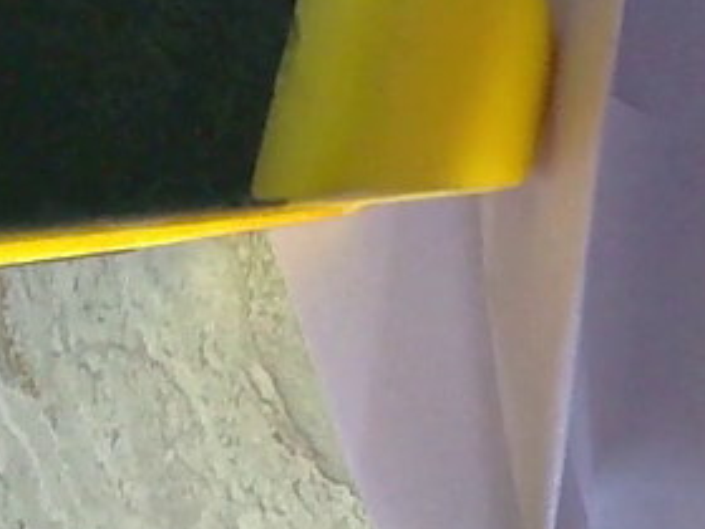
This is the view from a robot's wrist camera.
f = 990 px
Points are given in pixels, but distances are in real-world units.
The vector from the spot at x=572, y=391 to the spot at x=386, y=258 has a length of 30 mm.
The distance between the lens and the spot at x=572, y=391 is 105 mm.
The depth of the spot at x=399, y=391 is 121 mm.
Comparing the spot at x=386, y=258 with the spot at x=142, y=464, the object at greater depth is the spot at x=142, y=464.
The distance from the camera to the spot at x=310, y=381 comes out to 130 mm.
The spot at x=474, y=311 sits 115 mm from the camera.
